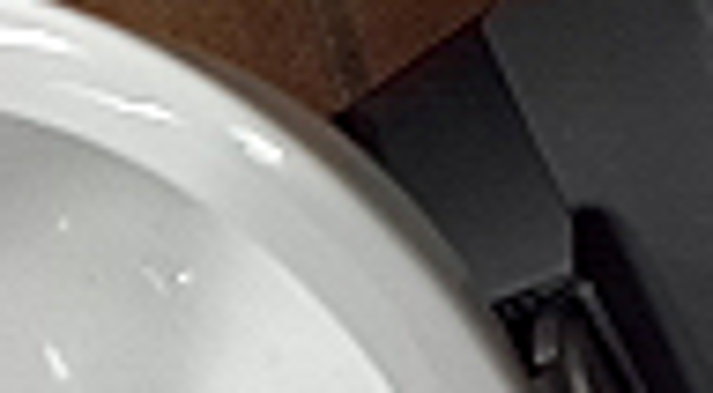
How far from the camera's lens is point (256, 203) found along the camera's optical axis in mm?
102

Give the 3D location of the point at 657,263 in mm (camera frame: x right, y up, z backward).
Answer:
(202, -45, -454)

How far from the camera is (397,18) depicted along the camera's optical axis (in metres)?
0.879

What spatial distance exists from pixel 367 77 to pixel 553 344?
0.569 metres

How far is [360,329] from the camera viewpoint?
0.108 meters

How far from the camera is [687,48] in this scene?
1.455 ft

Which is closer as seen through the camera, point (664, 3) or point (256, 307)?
point (256, 307)

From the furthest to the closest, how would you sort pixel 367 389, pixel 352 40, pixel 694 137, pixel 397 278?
pixel 352 40
pixel 694 137
pixel 367 389
pixel 397 278

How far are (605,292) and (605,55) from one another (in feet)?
0.546

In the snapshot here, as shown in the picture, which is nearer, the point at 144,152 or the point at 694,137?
the point at 144,152

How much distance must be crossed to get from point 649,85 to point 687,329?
0.165m

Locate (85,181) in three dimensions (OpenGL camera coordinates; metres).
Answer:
(-0.062, 0.003, -0.153)

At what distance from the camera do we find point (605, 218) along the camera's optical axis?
0.475m

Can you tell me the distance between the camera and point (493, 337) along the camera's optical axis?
0.346ft

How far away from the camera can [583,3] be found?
482 millimetres

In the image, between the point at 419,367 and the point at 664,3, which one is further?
the point at 664,3

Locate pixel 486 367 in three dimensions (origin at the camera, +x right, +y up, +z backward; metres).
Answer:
(0.020, -0.026, -0.103)

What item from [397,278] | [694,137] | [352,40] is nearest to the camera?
[397,278]

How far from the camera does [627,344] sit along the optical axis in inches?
17.35

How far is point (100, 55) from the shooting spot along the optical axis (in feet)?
0.333

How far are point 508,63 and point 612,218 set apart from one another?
5.58 inches

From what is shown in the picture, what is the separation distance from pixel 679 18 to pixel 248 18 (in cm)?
71.2

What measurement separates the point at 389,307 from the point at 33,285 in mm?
100
